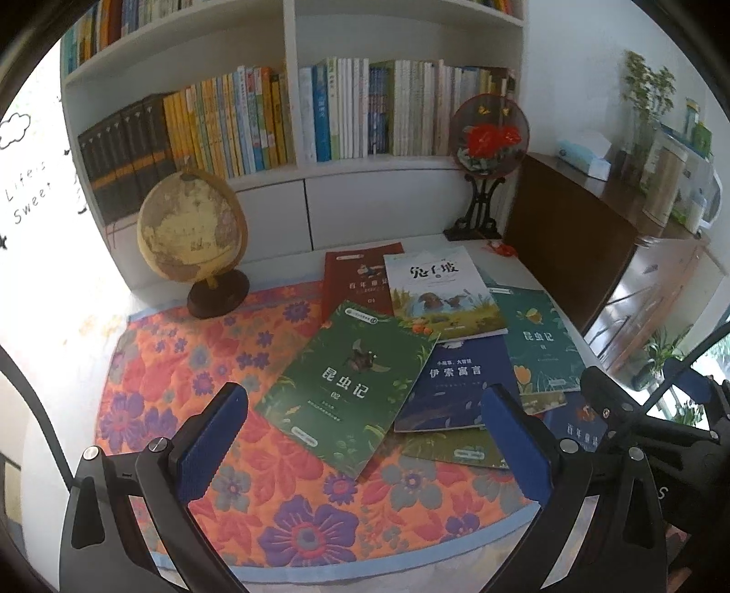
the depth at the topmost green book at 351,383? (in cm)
35.3 centimeters.
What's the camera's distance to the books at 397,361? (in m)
0.363 meters.
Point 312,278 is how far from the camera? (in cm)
54.2 centimeters.
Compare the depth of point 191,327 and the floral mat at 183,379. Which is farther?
Point 191,327.
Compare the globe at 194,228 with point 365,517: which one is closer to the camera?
Point 365,517.
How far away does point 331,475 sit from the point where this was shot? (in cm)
28.2 centimeters.
